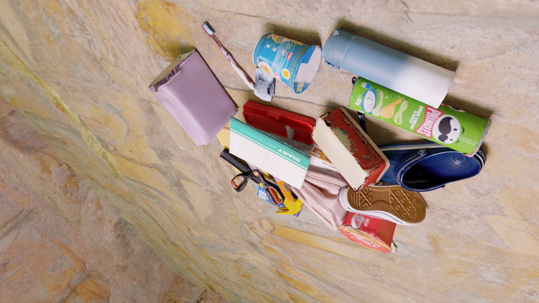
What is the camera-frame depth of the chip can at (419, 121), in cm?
69.4
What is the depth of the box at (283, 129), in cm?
94.6
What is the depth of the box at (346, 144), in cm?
80.9
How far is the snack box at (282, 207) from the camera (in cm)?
125.9
